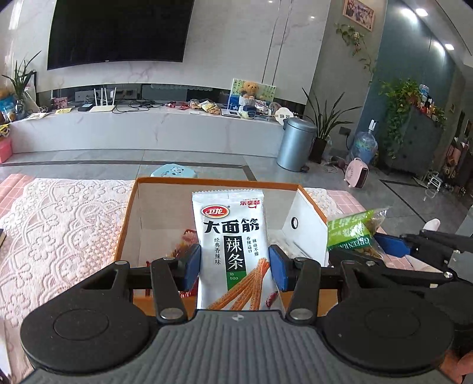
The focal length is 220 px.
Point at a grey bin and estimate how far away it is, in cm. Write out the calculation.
Location: (295, 143)
Endpoints: (281, 142), (311, 147)
Apparent span = √((311 - 281)² + (147 - 142)²) = 30 px
Actual span ≈ 23.5 cm
Depth = focal length · actual span / apparent span = 220 · 23.5 / 30 = 172.3 cm
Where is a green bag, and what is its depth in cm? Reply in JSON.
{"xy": [354, 233], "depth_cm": 16.4}
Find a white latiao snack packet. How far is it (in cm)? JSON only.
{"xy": [231, 236], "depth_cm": 15.2}
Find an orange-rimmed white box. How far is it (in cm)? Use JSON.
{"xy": [218, 183], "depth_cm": 36.0}
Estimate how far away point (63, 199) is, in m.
0.390
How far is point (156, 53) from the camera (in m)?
1.282
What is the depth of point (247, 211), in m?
0.166
